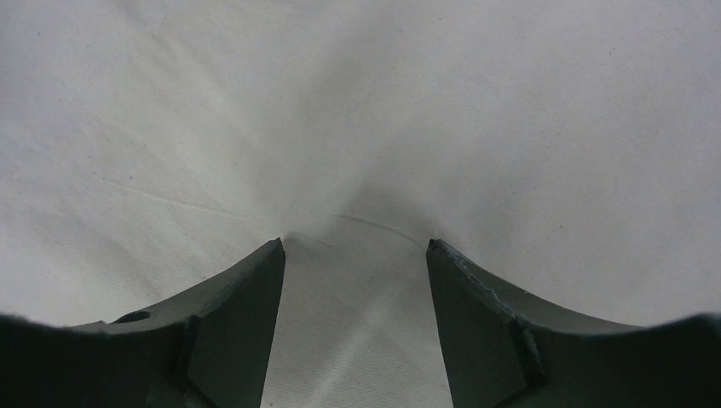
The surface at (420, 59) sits 15.0 centimeters from the camera.
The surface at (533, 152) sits 14.9 centimeters from the camera.
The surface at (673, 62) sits 14.6 centimeters from the camera.
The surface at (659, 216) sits 14.8 centimeters from the camera.
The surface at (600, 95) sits 14.7 centimeters from the camera.
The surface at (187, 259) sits 15.5 centimeters from the camera.
